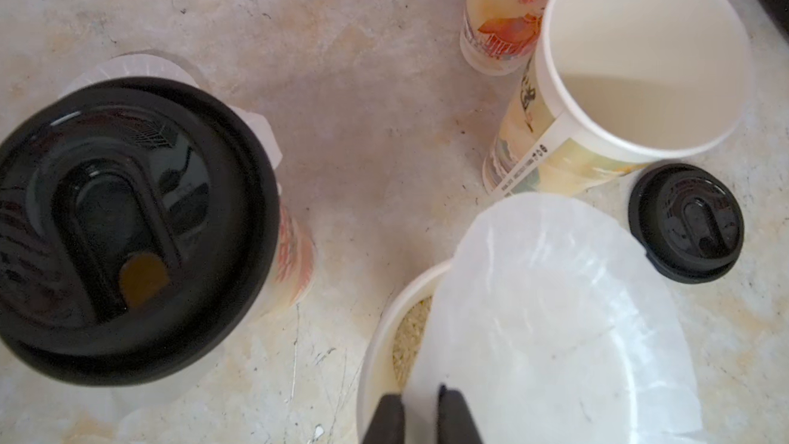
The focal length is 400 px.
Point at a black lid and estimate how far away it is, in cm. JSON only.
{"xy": [123, 217], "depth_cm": 11.4}
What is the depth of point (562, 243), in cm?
12.1
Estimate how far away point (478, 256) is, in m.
0.113
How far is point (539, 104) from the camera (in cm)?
17.9
